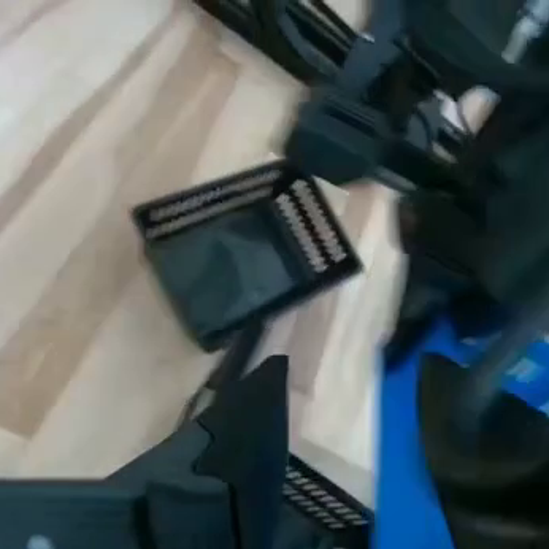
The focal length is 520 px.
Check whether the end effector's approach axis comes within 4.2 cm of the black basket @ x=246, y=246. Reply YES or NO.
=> NO
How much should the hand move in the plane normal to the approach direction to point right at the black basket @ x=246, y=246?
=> Left by 5.9 cm, down by 6.5 cm.
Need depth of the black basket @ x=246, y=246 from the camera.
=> 43.7 cm.
